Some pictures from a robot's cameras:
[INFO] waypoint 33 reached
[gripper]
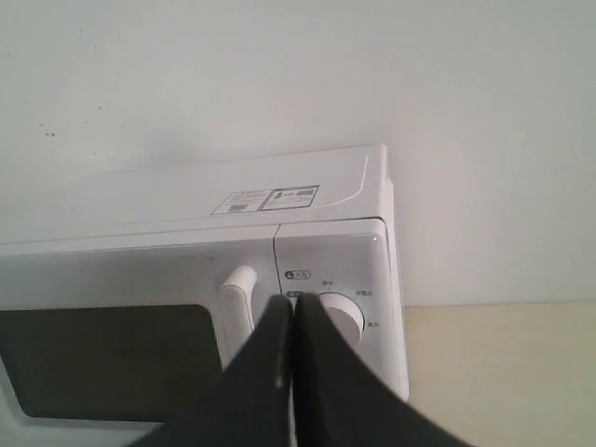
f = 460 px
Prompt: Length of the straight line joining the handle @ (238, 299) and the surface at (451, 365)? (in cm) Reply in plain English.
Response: They're about 34.4 cm apart.

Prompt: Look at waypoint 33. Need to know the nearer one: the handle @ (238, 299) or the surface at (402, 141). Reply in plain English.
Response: The handle @ (238, 299) is closer to the camera.

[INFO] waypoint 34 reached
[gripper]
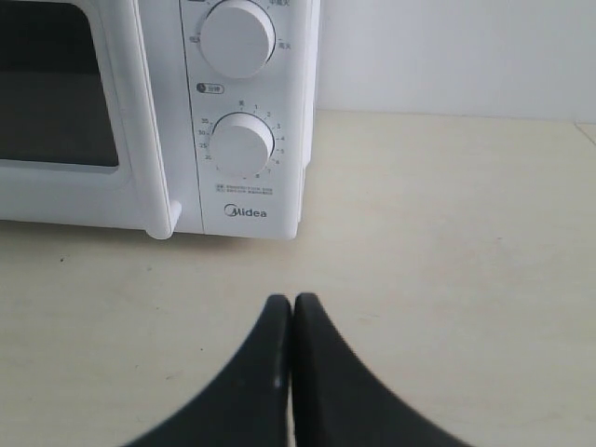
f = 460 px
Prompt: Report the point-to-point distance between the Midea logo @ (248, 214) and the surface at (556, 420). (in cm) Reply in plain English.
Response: About 24.8 cm, straight-line.

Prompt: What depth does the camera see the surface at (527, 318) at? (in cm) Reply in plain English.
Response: I'd estimate 34.1 cm.

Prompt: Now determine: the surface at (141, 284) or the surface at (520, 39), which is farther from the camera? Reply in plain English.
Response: The surface at (520, 39), by depth.

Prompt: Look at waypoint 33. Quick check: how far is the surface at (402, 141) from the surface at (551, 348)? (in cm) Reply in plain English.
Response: They're about 30.4 cm apart.

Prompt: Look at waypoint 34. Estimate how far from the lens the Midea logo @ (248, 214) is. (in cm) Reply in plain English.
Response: Its depth is about 37.4 cm.

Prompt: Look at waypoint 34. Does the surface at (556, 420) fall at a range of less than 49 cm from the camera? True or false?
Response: True.

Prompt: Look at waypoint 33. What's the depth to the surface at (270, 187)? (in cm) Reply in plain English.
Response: Close to 46.6 cm.

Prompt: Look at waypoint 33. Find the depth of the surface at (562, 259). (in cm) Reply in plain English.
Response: Maybe 61.1 cm.

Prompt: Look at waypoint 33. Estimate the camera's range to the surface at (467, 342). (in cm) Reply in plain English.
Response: 58.2 cm, roughly.

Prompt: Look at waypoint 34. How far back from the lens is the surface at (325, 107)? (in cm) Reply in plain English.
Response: The surface at (325, 107) sits about 65.6 cm away.

